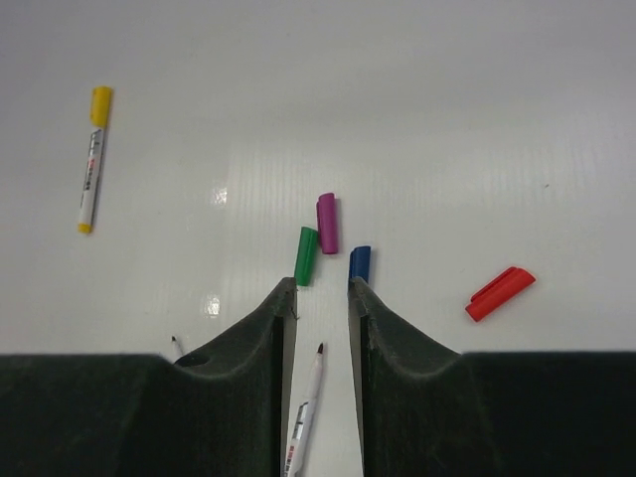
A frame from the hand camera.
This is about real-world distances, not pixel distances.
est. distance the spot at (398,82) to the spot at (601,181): 14.3 centimetres
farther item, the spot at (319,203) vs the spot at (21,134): the spot at (21,134)
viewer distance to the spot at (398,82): 27.6 centimetres
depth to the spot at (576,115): 23.5 centimetres
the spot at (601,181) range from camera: 22.5 centimetres
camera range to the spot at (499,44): 25.7 centimetres
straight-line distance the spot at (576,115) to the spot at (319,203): 16.9 centimetres
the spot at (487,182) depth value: 24.6 centimetres
